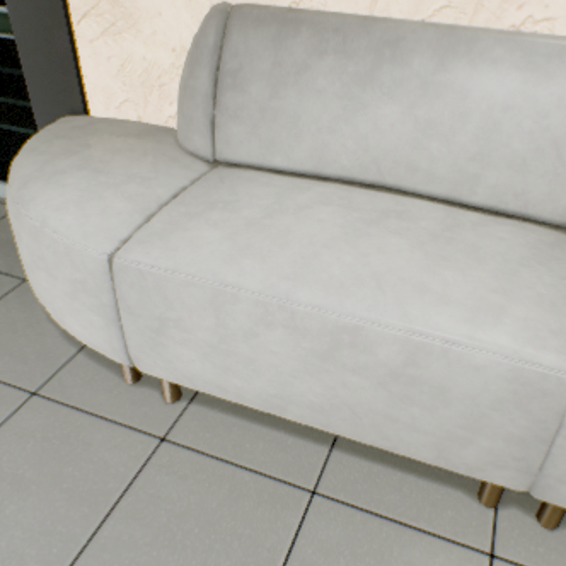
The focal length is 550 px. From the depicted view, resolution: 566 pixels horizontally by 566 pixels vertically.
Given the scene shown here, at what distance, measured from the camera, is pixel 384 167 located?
5.56 ft

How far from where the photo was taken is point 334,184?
1.78 meters

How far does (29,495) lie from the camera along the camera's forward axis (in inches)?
62.3

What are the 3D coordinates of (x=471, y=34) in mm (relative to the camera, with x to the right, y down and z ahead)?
(550, -721, 1544)

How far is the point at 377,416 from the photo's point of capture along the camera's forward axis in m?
1.43

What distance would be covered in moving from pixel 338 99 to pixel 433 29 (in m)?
0.34

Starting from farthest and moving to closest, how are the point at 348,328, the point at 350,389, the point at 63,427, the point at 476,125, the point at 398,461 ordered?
1. the point at 63,427
2. the point at 398,461
3. the point at 476,125
4. the point at 350,389
5. the point at 348,328

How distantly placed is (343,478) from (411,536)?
247mm

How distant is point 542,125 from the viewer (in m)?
1.49

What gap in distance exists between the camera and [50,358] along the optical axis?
2.03 m

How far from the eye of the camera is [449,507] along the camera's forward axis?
154 cm

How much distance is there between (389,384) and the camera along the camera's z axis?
1.35 metres

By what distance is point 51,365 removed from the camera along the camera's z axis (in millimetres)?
1996

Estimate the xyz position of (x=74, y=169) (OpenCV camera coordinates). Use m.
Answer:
(-0.68, -0.38, 1.82)

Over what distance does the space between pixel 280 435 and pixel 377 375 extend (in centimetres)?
53

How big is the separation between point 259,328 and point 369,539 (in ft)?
2.11

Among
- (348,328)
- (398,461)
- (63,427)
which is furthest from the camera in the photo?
(63,427)

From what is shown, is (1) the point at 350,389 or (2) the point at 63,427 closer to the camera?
(1) the point at 350,389

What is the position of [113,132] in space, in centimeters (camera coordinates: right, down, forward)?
(-64, -58, 210)

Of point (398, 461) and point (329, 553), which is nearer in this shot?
point (329, 553)

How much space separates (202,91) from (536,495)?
5.19 ft

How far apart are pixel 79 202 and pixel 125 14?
0.89 metres

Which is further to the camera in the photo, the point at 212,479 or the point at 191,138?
the point at 191,138
